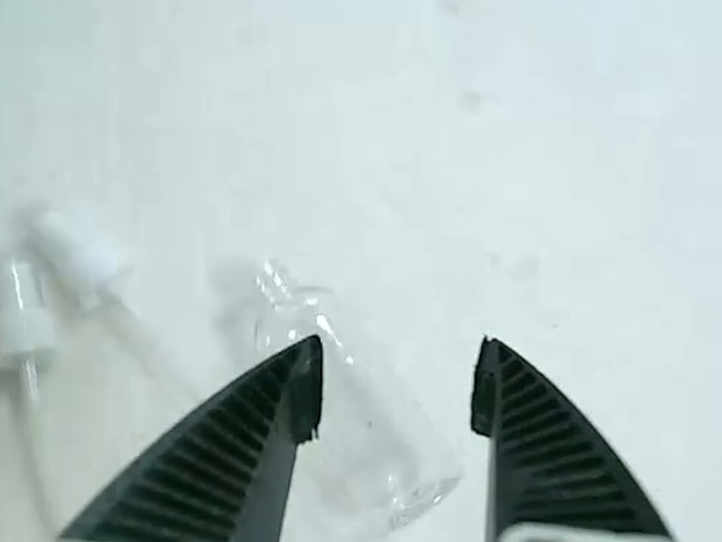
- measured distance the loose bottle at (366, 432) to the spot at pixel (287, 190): 129 mm
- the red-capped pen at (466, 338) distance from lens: not in the image
